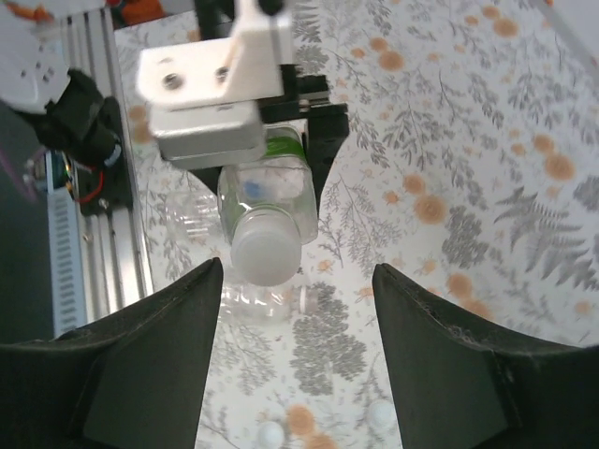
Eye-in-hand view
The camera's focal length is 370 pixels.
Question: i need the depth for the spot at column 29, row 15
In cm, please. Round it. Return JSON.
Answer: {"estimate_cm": 65}

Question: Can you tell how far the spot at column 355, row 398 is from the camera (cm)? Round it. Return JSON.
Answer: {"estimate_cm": 42}

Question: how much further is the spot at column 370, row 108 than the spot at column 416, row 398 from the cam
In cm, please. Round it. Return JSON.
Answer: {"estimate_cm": 47}

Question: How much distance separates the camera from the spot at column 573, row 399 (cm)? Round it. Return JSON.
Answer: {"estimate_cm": 5}

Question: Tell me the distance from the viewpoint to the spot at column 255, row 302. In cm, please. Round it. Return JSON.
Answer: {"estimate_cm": 46}

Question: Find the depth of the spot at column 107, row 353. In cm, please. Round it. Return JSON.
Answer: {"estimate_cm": 6}

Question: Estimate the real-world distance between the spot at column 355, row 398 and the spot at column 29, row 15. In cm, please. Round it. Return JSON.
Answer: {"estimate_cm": 82}

